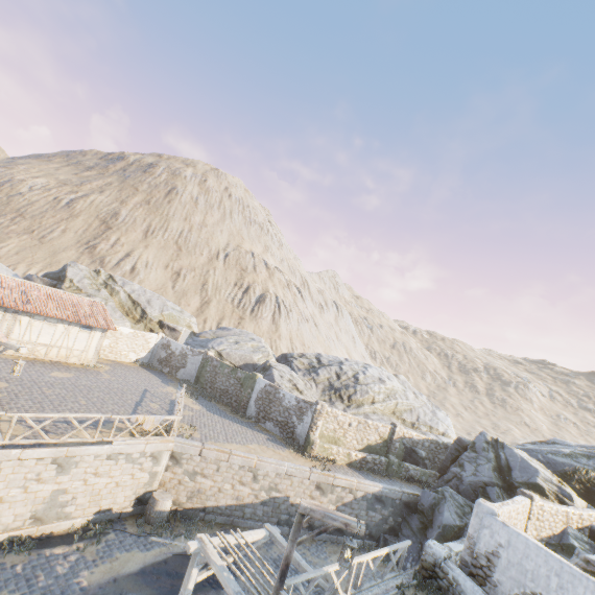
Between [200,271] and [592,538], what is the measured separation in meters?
59.6

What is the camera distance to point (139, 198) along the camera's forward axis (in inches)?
2831

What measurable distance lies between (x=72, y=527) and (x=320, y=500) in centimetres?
1158

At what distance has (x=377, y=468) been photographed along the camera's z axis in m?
21.7

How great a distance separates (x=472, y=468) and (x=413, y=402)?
42.9ft

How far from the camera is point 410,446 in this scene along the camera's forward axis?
76.8ft

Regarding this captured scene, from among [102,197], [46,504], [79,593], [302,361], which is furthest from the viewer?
[102,197]

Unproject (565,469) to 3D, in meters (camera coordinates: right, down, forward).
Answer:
(16.46, 10.64, 20.70)

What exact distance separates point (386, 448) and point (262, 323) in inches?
1488

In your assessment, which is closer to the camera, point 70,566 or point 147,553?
point 70,566

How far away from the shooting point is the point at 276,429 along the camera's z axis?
22.7m

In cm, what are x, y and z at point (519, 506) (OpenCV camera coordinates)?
(918, 872, 1383)

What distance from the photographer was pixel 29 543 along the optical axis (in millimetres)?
11095

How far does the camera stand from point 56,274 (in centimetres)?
3464

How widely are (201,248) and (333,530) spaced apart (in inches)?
2370

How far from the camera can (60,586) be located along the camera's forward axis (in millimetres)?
10106

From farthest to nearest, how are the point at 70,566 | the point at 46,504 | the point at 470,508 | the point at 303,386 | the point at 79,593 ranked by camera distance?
1. the point at 303,386
2. the point at 470,508
3. the point at 46,504
4. the point at 70,566
5. the point at 79,593

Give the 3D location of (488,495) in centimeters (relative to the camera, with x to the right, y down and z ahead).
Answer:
(1023, 1070, 1793)

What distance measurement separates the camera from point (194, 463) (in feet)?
52.4

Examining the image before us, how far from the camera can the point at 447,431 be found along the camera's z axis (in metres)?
29.3

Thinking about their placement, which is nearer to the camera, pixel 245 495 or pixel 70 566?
pixel 70 566

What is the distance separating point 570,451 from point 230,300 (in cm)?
4932

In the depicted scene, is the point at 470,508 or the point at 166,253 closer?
the point at 470,508
